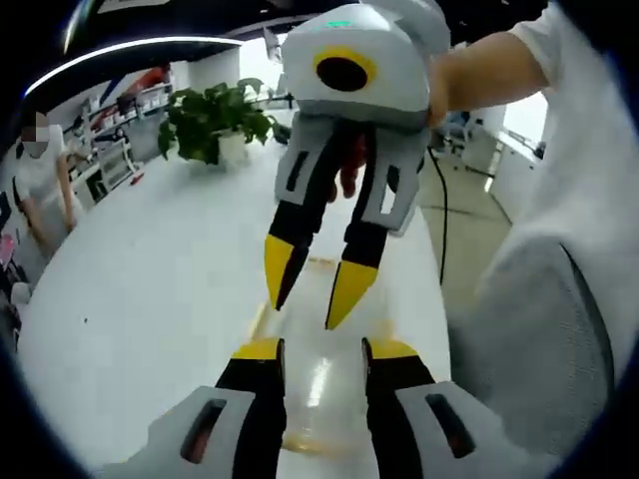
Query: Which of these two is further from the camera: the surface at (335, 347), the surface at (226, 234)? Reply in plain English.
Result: The surface at (226, 234) is further away.
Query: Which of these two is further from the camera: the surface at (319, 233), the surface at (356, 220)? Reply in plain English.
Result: The surface at (319, 233) is further away.
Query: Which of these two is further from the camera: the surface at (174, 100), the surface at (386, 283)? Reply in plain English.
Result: The surface at (174, 100) is further away.
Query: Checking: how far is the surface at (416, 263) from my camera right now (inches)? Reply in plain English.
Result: Depth: 12.3 inches.
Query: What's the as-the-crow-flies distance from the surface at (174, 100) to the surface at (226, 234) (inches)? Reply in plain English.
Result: Somewhere around 19.6 inches.
